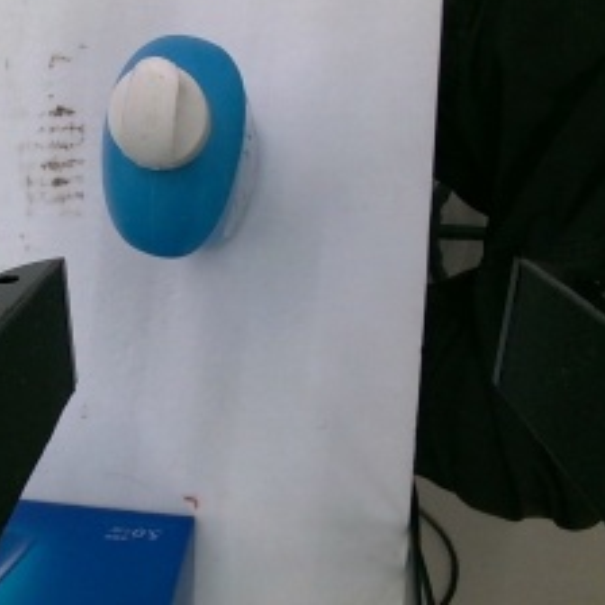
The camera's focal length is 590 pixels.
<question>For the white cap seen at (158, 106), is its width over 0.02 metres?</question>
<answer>yes</answer>
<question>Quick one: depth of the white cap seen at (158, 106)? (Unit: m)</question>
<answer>0.182 metres</answer>
